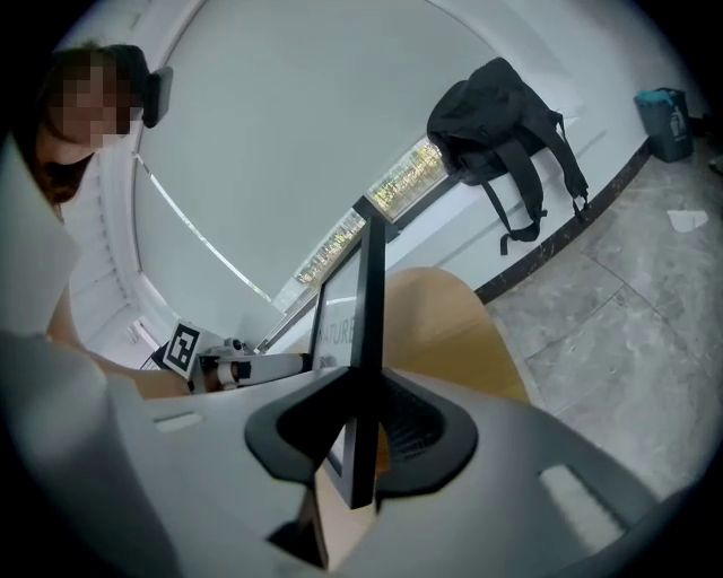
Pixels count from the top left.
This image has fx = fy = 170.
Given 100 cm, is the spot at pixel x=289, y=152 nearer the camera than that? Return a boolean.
True
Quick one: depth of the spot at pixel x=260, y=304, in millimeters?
1104 mm.
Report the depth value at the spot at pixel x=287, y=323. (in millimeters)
1250 mm.
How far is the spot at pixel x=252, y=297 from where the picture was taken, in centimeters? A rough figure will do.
107 cm.
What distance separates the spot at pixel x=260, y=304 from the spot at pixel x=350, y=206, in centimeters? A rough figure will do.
93 cm.
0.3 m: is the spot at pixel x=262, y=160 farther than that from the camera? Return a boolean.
True
